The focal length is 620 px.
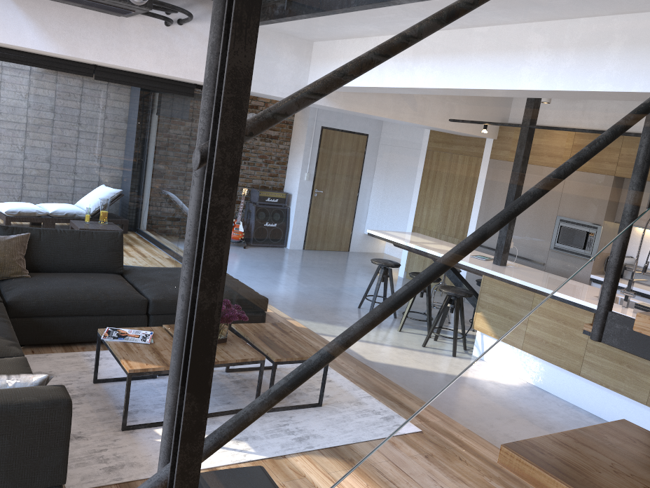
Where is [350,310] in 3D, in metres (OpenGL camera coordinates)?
(0.03, -0.08, -0.74)

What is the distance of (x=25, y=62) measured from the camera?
18.0ft

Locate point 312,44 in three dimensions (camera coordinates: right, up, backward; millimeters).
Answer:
(-13, 202, -633)

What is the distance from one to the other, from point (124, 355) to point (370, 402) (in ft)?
9.49

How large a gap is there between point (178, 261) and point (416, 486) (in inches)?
171

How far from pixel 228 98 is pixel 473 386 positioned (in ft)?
17.0

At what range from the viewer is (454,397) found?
5078mm

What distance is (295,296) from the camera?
0.69m

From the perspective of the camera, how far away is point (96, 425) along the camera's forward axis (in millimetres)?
3293

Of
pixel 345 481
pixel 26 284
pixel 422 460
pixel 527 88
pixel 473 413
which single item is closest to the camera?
pixel 527 88

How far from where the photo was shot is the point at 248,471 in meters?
0.71

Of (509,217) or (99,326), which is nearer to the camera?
(509,217)

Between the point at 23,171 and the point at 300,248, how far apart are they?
6380 mm

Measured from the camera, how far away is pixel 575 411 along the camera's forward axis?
5.22 metres

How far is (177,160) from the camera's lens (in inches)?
262

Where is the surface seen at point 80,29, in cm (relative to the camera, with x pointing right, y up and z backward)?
(-207, 182, -525)

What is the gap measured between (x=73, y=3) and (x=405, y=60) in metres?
5.14

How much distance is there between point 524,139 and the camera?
84 centimetres

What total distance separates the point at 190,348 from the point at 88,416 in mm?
3091

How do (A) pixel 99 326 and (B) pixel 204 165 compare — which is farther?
(A) pixel 99 326

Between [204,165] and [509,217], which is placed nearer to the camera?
[204,165]

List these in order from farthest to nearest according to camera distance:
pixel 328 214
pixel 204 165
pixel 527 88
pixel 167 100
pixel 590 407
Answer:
pixel 167 100 → pixel 590 407 → pixel 527 88 → pixel 328 214 → pixel 204 165

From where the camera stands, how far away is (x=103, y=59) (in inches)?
213
